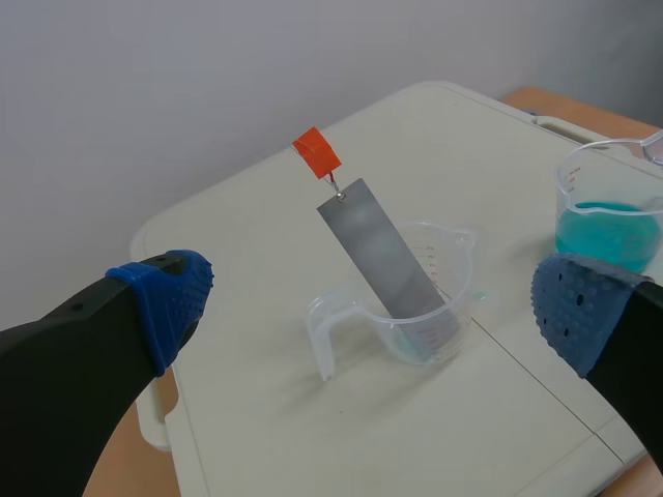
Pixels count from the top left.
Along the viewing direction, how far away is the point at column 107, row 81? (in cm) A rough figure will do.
58 cm

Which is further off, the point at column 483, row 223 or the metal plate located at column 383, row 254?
the point at column 483, row 223

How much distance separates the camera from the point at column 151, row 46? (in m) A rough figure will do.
0.58 m

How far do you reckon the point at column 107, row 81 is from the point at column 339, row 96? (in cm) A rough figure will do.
39 cm

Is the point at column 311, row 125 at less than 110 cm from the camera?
yes

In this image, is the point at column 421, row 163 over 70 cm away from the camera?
no

